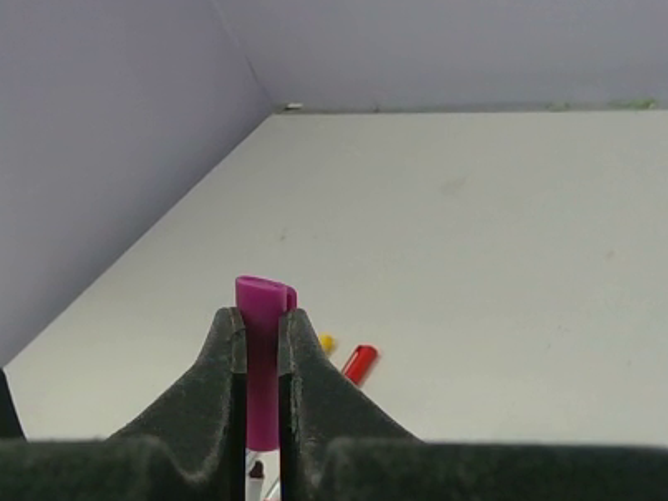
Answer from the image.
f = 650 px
| the surface at (290, 170) → the surface at (216, 4) length | 27.9 cm |
| straight-line distance the surface at (426, 198) to the surface at (614, 179) | 15.7 cm |
| camera range to the surface at (614, 179) | 52.7 cm |
| d(the surface at (503, 19), the surface at (615, 107)) | 13.4 cm |
| camera range to the surface at (426, 198) | 61.1 cm |
| estimated depth of the surface at (290, 170) | 76.6 cm |
| the surface at (556, 38) z distance from camera | 62.2 cm |
